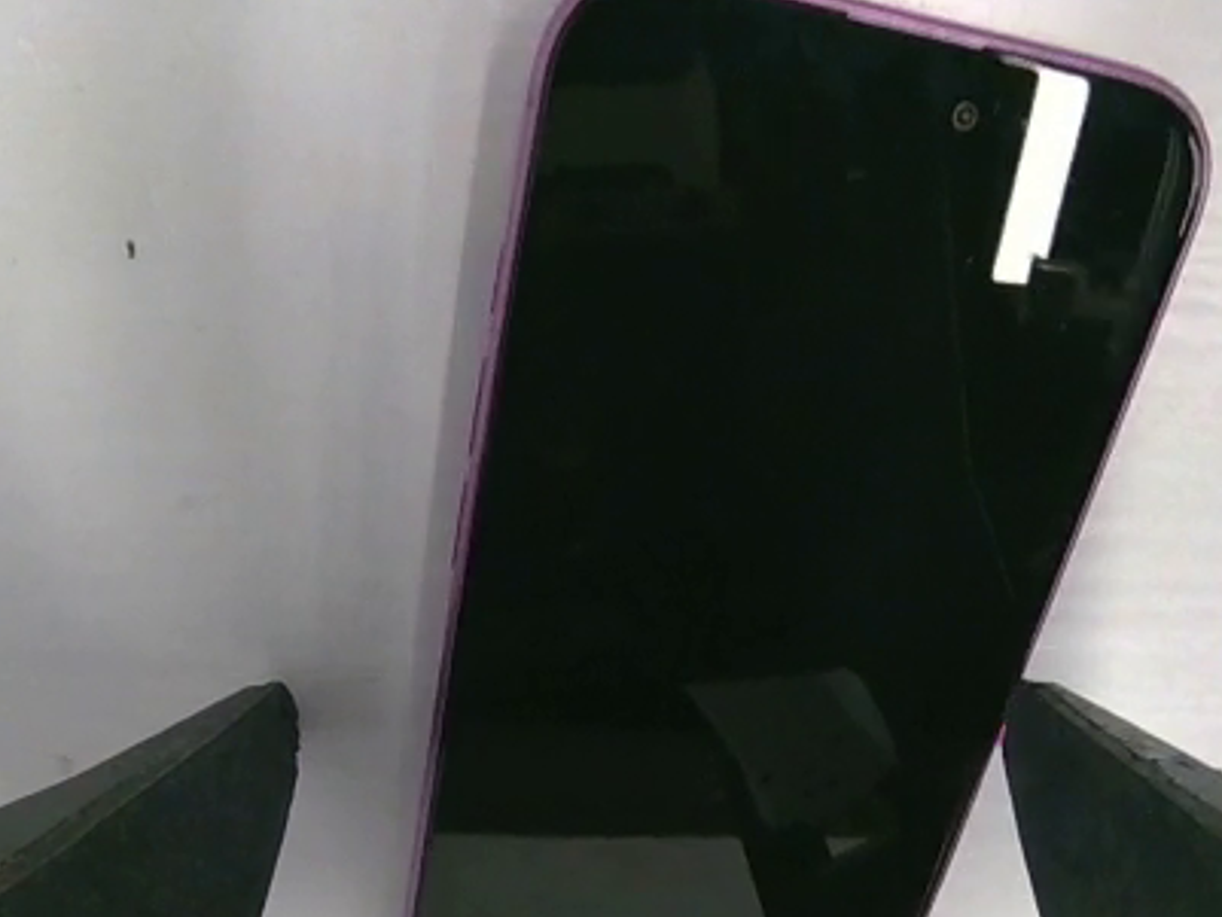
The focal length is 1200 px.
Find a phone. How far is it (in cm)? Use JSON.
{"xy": [845, 254], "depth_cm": 12.6}
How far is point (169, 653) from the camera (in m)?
0.145
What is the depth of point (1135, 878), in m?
0.109
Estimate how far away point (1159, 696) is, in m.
0.162
